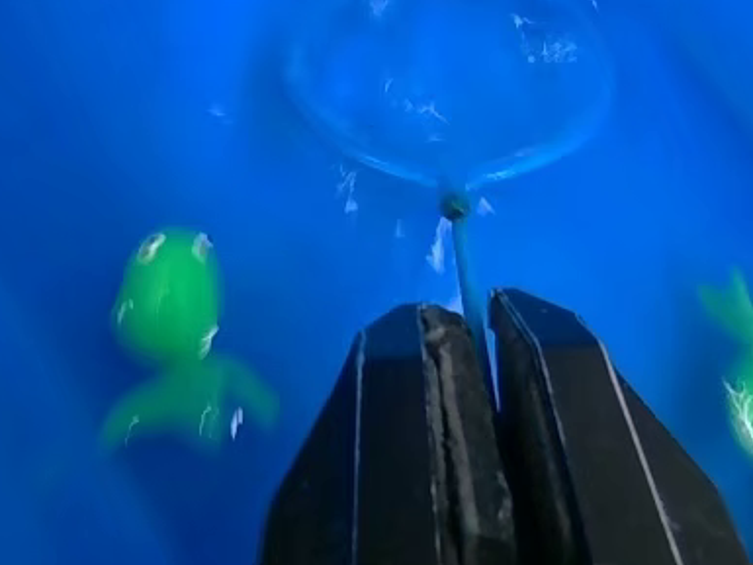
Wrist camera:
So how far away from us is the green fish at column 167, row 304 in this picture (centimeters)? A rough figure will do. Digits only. 13
